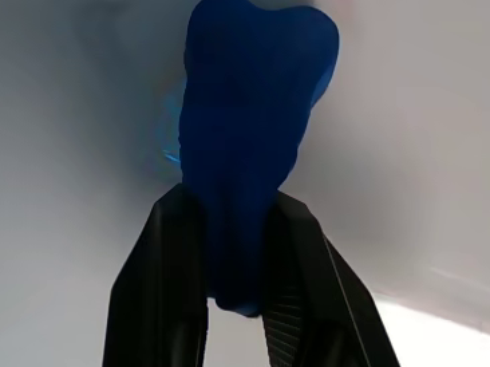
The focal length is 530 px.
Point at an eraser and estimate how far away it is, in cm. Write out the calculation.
Location: (256, 103)
Endpoints: (220, 305), (268, 9)
Apparent size = √((268 − 220)² + (305 − 9)²) = 300 px
True size ≈ 7.0 cm
Distance = focal length × true size / apparent size = 530 × 7.0 / 300 = 12.4 cm
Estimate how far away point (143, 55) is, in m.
0.148
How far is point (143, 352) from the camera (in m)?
0.078
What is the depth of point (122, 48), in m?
0.147
